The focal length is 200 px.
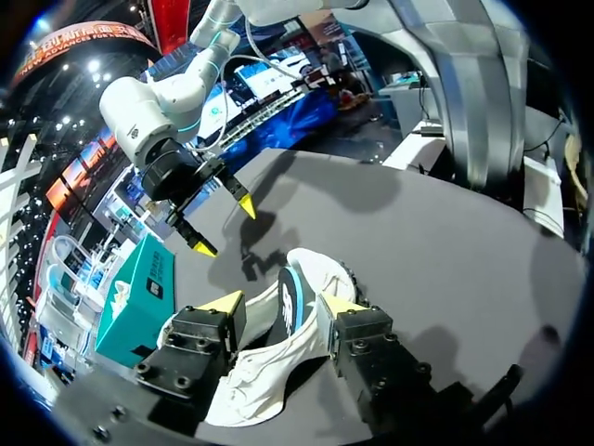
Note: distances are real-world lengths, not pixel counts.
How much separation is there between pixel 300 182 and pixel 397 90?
0.844m

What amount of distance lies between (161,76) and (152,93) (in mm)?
2044

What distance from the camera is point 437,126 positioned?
66.5 cm

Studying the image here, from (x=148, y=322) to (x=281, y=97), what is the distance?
2.647 metres

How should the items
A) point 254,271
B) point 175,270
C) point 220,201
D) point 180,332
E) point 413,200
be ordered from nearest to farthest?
point 180,332
point 413,200
point 254,271
point 175,270
point 220,201

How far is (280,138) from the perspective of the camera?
2420mm

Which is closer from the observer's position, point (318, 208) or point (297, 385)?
point (297, 385)

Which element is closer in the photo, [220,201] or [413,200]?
[413,200]

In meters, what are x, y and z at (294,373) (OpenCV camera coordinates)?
(0.006, 0.195, 0.200)

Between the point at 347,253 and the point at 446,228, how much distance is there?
16.3 cm

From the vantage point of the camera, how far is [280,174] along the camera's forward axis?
2.041ft

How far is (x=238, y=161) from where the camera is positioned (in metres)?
2.303

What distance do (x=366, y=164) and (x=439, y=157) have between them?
0.469 meters

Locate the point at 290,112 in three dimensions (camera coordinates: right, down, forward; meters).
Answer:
(-0.003, -1.452, 2.326)

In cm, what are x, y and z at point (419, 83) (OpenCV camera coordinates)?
(63.7, -68.3, 62.0)

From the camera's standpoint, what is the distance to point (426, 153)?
63.2cm

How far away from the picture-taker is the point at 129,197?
13.354ft

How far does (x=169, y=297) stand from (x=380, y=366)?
21.79 inches

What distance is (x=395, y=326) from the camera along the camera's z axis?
0.600 ft

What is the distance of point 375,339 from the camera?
2.74 inches

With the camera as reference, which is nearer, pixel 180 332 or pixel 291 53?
pixel 180 332

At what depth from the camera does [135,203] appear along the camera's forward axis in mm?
4174

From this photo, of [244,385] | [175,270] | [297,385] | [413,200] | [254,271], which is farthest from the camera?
[175,270]
